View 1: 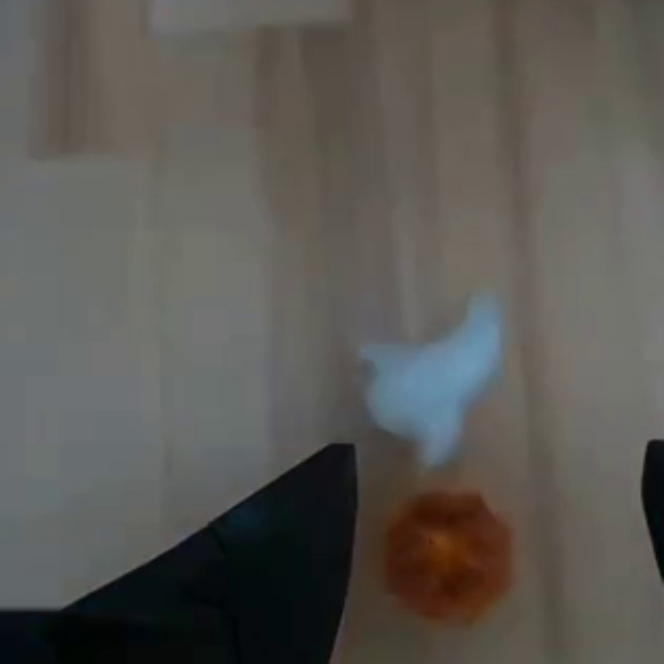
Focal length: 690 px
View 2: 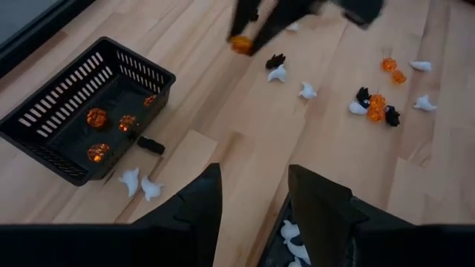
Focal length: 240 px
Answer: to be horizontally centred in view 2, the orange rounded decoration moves right.
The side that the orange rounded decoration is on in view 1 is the right.
